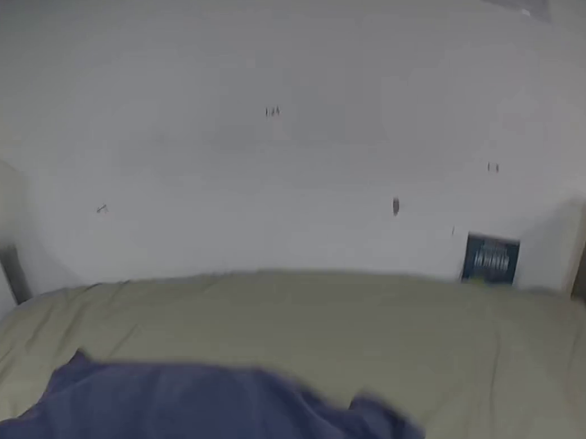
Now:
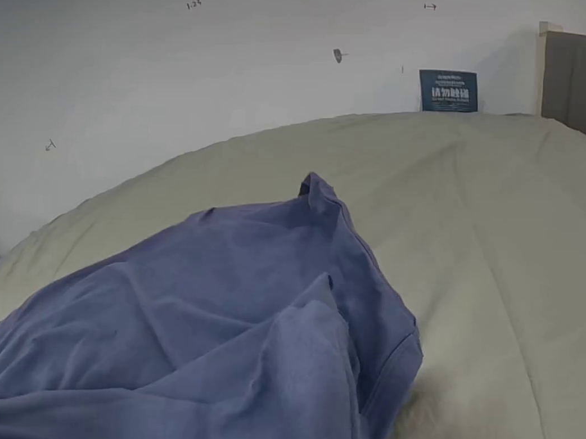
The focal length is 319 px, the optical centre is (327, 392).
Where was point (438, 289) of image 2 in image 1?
out of view
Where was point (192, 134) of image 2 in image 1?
[240, 249]
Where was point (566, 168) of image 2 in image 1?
out of view
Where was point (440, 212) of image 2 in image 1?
out of view
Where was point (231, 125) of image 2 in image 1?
[279, 252]
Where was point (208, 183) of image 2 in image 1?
[253, 348]
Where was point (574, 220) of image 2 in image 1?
out of view
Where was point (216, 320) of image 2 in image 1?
out of view
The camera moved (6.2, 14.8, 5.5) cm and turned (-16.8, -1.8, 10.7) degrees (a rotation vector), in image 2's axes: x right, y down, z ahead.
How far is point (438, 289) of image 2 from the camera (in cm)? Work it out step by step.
Match in image 1: out of view, so can't triangulate
Depth: about 22.0 cm
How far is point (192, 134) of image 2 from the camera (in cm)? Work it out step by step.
Match in image 1: (240, 249)
Lens distortion: too large to triangulate
Depth: about 69.9 cm
